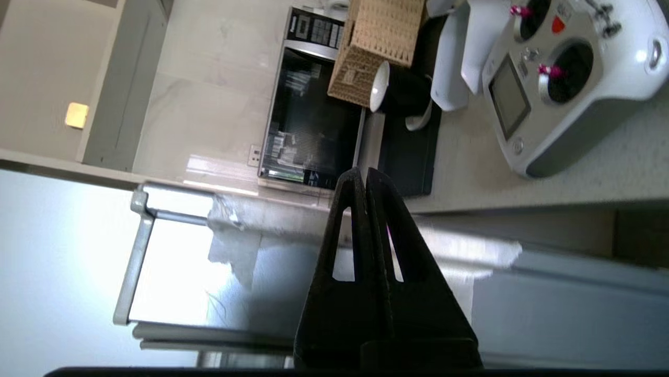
Depth of the white remote controller seen at (569, 79) from the viewer (cm)?
Answer:
30.5
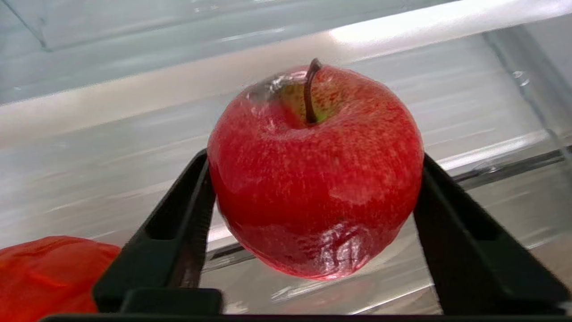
Depth of the surface at (53, 226) from the viewer (cm)?
Answer:
21.7
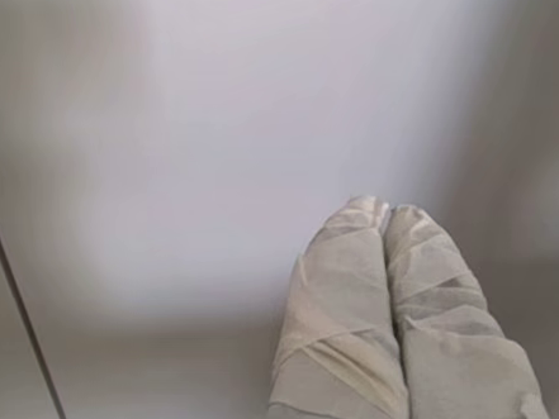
Depth of the cabinet door seen at (259, 65) from the viewer (cm)?
Answer:
41.7
